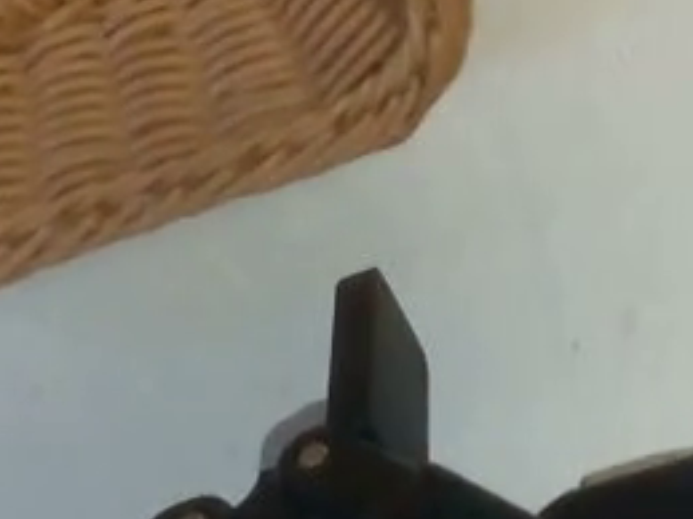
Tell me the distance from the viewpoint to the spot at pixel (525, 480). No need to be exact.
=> 20 in
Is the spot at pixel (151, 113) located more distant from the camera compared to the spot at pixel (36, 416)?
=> no
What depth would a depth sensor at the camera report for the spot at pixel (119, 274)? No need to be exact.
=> 18 in
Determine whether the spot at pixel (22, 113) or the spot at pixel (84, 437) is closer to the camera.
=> the spot at pixel (22, 113)
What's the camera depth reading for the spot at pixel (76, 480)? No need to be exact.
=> 20 in
